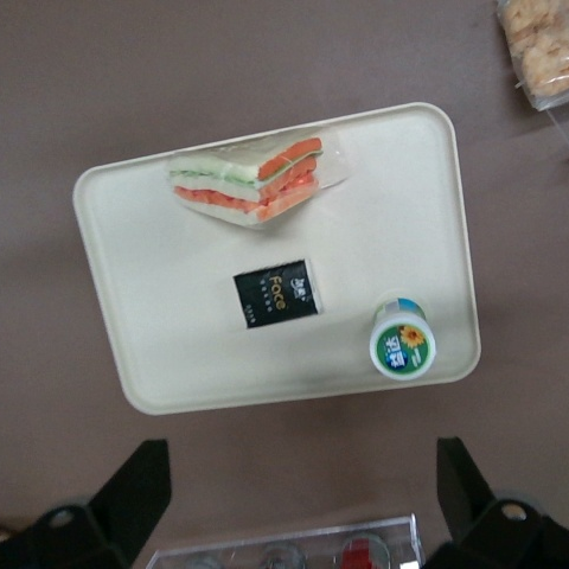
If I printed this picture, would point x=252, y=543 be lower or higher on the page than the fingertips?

lower

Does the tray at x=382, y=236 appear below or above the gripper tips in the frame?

above

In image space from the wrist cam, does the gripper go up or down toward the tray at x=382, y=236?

up

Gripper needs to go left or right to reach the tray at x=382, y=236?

right

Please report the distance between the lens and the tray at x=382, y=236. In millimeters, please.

440 mm

